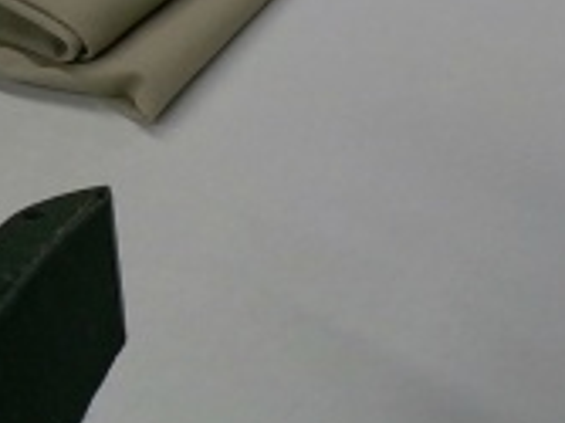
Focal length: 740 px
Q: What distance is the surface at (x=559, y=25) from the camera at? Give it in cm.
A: That's 21.8 centimeters.
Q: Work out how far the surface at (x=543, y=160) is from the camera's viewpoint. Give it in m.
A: The depth is 0.187 meters.
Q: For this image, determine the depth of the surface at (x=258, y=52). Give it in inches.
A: I'd estimate 9.0 inches.
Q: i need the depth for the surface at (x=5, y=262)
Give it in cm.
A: Somewhere near 8.0 centimeters.
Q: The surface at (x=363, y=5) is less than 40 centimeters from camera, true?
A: yes
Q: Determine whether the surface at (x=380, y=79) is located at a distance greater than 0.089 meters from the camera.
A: yes
